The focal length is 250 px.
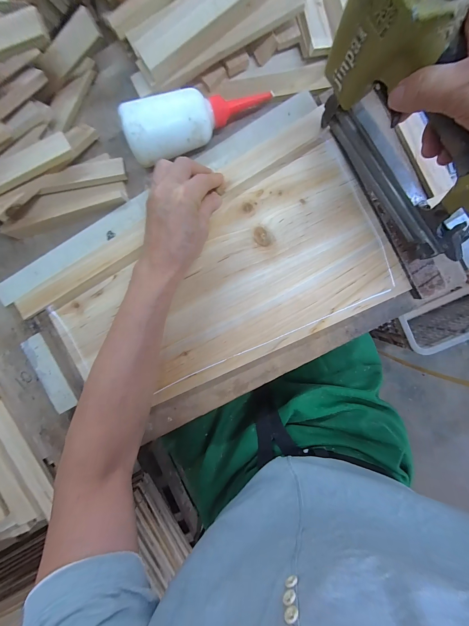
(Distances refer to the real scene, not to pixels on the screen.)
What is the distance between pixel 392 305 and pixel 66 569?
0.411m

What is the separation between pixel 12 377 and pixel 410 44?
53.0cm

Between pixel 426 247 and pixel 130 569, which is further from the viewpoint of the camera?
pixel 426 247

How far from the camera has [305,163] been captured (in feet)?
1.052

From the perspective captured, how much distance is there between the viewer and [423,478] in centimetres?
105.1

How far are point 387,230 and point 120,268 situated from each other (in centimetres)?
34.3

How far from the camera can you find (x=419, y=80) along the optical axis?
173 mm

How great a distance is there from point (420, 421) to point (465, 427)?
183 mm

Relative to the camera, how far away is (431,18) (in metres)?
0.155

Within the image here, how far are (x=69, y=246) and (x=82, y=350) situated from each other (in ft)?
0.442

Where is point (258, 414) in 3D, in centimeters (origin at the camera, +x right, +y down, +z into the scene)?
(3.9, 16.1, 40.4)

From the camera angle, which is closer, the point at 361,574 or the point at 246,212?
the point at 361,574

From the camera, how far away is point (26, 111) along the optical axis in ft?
0.948

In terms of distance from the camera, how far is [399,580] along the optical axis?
0.156m

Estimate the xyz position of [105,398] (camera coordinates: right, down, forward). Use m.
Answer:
(-0.121, 0.080, 0.238)

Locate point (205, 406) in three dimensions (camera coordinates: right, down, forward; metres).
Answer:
(-0.039, 0.126, 0.343)

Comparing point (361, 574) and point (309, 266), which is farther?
point (309, 266)

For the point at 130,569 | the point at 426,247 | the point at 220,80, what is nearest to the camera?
the point at 130,569

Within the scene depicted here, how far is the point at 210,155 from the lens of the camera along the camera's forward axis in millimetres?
313

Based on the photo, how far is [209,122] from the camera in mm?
292

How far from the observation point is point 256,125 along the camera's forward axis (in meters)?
0.310

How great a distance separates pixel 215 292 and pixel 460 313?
897 millimetres

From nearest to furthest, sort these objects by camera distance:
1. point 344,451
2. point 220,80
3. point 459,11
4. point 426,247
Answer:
1. point 459,11
2. point 426,247
3. point 220,80
4. point 344,451
